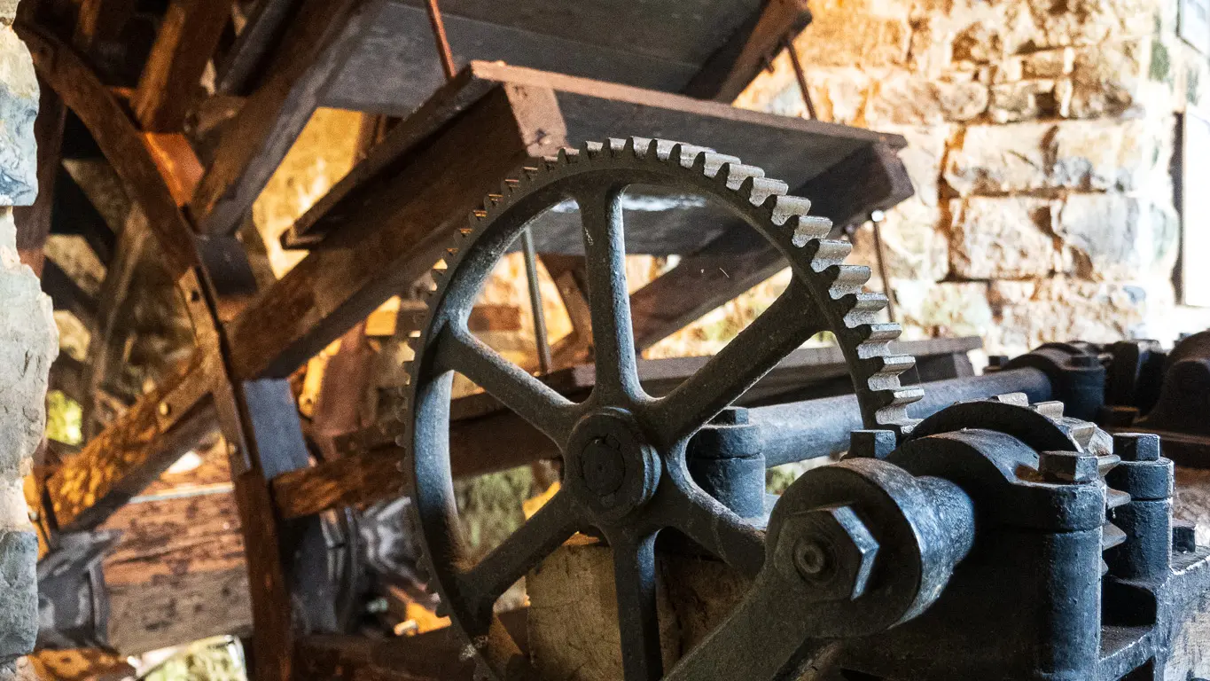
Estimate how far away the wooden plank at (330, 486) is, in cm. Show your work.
Endpoints: (273, 498), (403, 469)
Actual size ≈ 30.1 cm
Apparent size = √((403 − 273)² + (498 − 469)²) = 133 px
Focal length ≈ 1000 px
Depth = focal length × actual size ÷ apparent size = 1000 × 30.1 ÷ 133 = 226.3 cm
